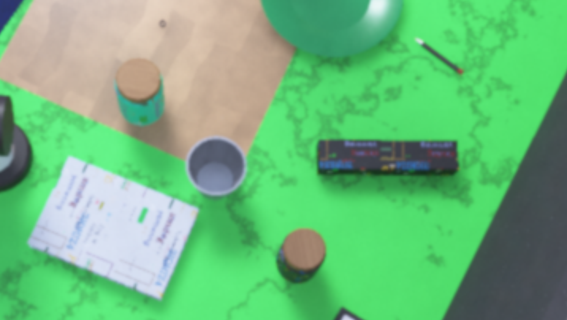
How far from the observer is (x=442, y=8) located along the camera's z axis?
1567 mm

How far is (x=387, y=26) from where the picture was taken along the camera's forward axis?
60.39 inches

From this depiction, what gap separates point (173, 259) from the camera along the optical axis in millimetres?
1404

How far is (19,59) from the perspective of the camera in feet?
4.875

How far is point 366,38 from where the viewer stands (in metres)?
1.527

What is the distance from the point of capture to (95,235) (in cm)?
140.4

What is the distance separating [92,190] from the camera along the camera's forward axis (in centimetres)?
142.0

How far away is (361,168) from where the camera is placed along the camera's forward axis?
1.449 m
